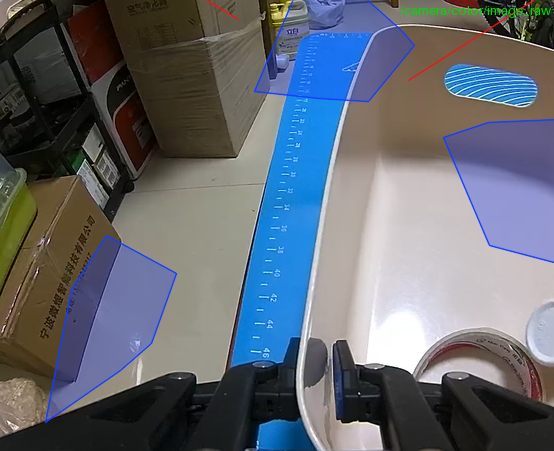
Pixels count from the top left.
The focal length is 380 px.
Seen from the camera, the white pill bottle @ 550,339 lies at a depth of 15.3 centimetres.
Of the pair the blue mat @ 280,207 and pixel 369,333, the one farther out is the blue mat @ 280,207.
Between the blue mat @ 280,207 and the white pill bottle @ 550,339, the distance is 21.6 centimetres.
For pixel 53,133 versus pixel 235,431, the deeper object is pixel 53,133.
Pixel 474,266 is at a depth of 24.0 centimetres.
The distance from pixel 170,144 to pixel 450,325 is 100.1 centimetres.
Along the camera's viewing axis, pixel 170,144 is 107.4 centimetres out.
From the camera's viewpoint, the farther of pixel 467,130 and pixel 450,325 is pixel 467,130.
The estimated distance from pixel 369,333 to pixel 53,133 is 83.9 centimetres.
